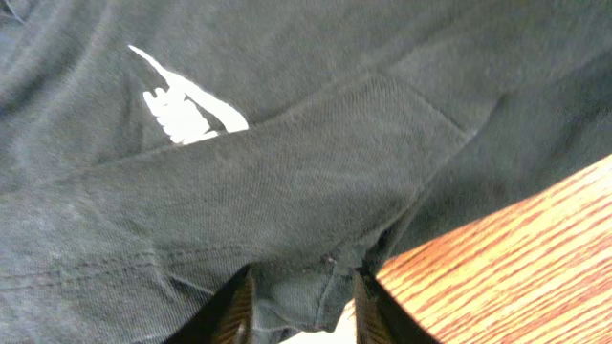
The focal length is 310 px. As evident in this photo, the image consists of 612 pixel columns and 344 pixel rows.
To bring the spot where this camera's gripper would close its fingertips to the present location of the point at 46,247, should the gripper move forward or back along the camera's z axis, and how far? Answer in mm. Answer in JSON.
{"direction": "forward", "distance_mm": 21}

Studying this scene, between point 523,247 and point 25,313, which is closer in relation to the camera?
point 523,247

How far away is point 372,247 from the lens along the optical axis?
0.100 m

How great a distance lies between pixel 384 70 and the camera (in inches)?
3.73

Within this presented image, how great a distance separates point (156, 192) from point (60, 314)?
6.3cm

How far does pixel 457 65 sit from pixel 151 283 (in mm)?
123

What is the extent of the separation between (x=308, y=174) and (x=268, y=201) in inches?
0.62

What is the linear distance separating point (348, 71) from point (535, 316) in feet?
0.325

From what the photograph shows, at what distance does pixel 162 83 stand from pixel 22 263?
89mm

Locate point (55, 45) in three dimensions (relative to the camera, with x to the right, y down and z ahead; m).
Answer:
(-0.091, -0.046, 0.111)

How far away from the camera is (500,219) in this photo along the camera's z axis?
9.8 centimetres

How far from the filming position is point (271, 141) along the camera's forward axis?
0.099 metres

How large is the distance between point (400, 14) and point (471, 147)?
0.046 meters

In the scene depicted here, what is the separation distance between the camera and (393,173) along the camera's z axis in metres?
0.095

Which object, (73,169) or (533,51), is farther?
(73,169)

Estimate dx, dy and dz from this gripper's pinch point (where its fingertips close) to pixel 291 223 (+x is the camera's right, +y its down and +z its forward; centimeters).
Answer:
(-0.4, -1.7, 0.5)

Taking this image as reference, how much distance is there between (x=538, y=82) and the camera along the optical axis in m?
0.087

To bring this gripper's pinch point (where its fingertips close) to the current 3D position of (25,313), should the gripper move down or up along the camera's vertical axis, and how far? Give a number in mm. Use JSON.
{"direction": "down", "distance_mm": 21}

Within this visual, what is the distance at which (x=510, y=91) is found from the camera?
8.9 centimetres

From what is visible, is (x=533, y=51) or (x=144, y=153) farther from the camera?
(x=144, y=153)

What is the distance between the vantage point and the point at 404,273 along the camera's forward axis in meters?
0.104

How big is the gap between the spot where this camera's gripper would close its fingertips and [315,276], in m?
0.009

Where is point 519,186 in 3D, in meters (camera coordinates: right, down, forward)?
(0.065, 0.004, 0.093)

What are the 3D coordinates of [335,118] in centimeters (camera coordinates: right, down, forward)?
(0.9, -1.7, 9.6)

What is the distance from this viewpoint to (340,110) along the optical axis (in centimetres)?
9.6
